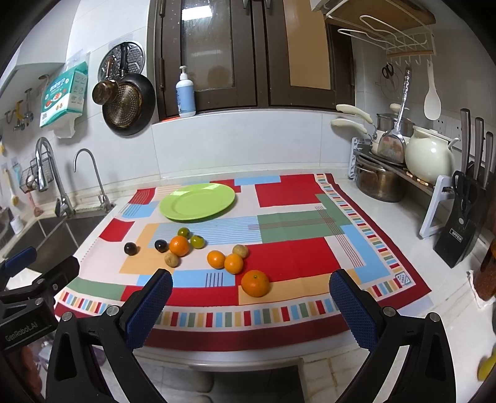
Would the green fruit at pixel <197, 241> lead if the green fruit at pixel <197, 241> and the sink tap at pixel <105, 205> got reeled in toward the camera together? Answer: Yes.
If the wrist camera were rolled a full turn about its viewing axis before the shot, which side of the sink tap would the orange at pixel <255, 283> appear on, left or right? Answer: Right.
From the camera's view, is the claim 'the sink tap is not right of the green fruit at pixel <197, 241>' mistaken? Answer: No.
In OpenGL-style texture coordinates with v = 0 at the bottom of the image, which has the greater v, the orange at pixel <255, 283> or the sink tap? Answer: The sink tap.
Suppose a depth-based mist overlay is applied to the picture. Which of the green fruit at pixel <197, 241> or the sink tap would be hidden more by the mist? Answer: The sink tap.
